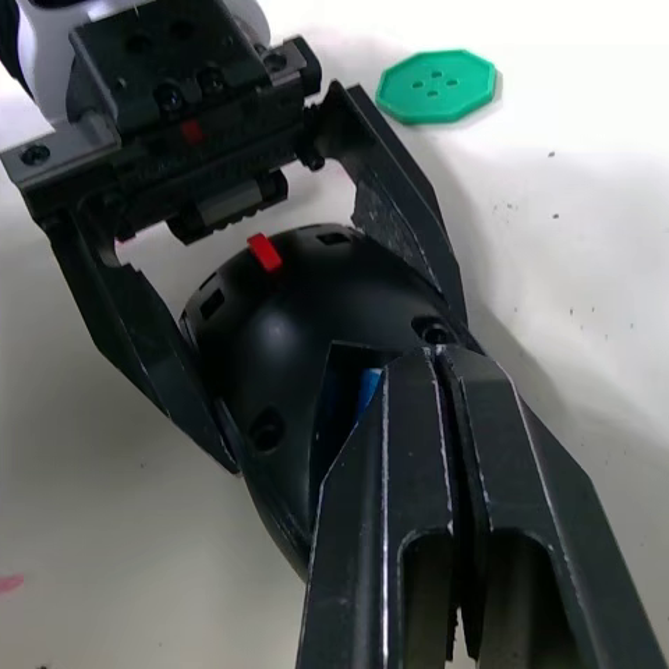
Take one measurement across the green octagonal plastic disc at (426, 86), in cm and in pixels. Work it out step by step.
Actual span ≈ 4.6 cm
Edges: (377, 89), (496, 84)
Span in the image = √((496 − 377)² + (89 − 84)²) = 119 px
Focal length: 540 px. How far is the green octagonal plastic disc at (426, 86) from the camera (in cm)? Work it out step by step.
Depth = focal length × actual span ÷ span in the image = 540 × 4.6 ÷ 119 = 20.9 cm
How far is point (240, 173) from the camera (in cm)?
14.8
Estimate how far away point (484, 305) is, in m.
0.143
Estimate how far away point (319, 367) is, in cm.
11.1
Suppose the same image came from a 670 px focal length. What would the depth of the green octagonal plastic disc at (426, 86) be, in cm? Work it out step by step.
Depth = focal length × actual span ÷ span in the image = 670 × 4.6 ÷ 119 = 25.9 cm
